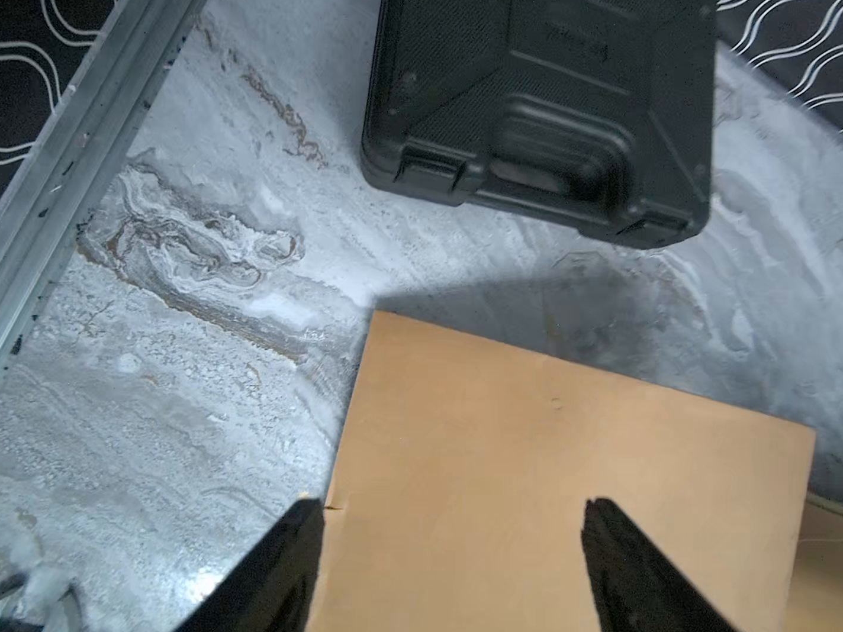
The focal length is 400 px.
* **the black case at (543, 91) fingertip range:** 222 millimetres.
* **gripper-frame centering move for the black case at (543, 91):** Right: 50 millimetres, up: 85 millimetres.
